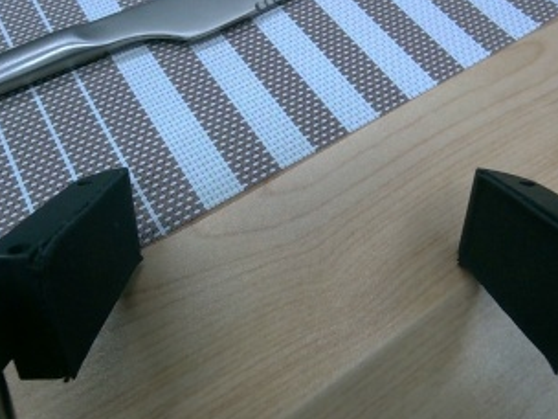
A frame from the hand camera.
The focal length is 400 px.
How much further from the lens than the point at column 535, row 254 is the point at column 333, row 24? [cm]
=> 5.8
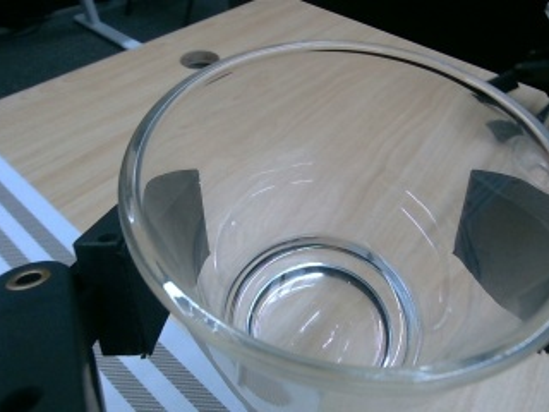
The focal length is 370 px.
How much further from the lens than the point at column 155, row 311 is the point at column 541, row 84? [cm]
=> 28.6
